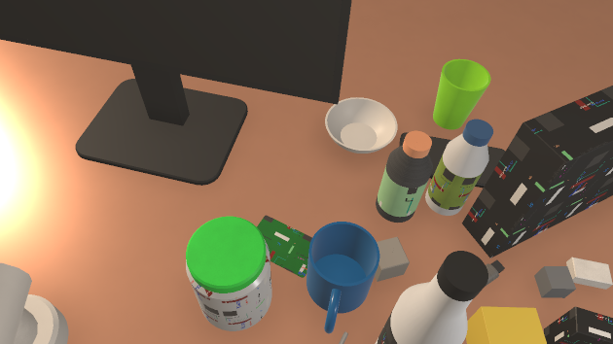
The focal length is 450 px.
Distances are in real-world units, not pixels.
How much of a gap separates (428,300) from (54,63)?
0.727 metres

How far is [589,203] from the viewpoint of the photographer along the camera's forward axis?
0.605 metres

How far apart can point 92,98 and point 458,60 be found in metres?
0.570

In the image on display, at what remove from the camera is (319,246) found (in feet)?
1.736

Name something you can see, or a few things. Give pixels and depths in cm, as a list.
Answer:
- box [594,149]: 42.8 cm
- monitor [160,13]: 50.3 cm
- bowl [361,124]: 69.7 cm
- card [286,245]: 57.4 cm

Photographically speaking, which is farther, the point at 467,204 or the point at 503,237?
the point at 467,204

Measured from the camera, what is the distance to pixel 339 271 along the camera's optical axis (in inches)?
21.76

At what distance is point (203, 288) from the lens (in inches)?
16.81

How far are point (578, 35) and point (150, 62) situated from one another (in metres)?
0.779

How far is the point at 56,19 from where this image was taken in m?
0.549

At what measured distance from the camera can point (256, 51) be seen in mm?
515

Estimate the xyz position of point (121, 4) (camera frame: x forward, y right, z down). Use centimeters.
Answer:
(50.6, -21.2, -19.1)

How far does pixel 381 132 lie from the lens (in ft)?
2.237

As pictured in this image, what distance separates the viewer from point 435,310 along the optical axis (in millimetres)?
343

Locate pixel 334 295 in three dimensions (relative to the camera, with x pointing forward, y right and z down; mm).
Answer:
(466, 28, 126)

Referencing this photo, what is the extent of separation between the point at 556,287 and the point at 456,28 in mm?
524
